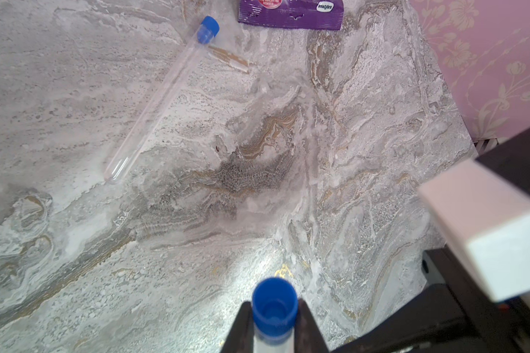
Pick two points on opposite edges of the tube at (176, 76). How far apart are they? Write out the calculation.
Actual size ≈ 16.1 cm
Edges: (109, 182), (214, 19)
Size in pixels = sqrt((214 - 109)^2 + (182 - 19)^2) = 194 px
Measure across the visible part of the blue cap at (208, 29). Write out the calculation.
Actual size ≈ 2.3 cm
Edges: (202, 43), (214, 19)
Size in pixels = sqrt((214 - 202)^2 + (43 - 19)^2) = 27 px
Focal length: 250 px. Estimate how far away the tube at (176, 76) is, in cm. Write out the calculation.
Distance from the camera = focal length * actual size / size in pixels = 250 * 16.1 / 194 = 20.7 cm
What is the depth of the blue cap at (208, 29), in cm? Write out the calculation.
Distance from the camera = focal length * actual size / size in pixels = 250 * 2.3 / 27 = 21.3 cm
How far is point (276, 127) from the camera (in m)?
0.27
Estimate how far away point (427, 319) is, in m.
0.12
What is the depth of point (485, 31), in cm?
41.0
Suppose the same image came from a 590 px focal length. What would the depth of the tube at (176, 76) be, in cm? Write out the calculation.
Distance from the camera = focal length * actual size / size in pixels = 590 * 16.1 / 194 = 49.0 cm
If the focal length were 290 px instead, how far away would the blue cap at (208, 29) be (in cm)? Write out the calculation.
Distance from the camera = focal length * actual size / size in pixels = 290 * 2.3 / 27 = 24.7 cm
